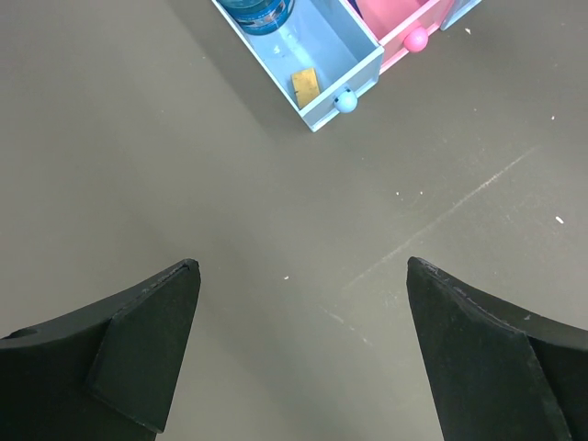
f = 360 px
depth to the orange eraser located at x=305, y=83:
12.6 in.
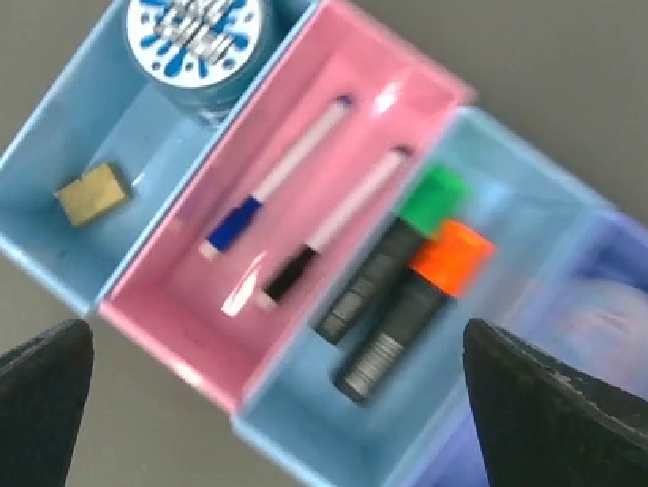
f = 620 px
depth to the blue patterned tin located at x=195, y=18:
10.4 in.
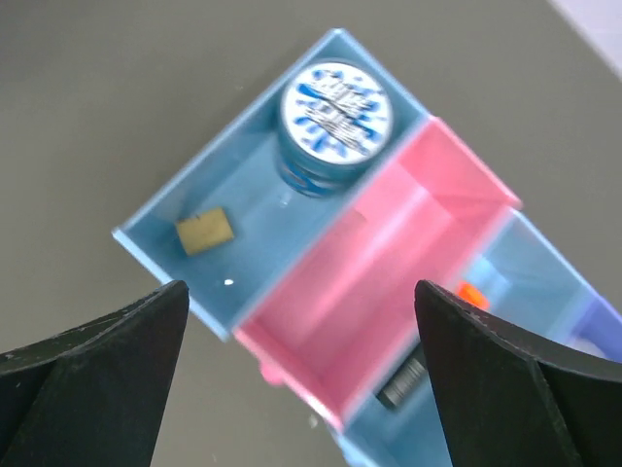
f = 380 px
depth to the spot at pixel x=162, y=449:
9.7 in.
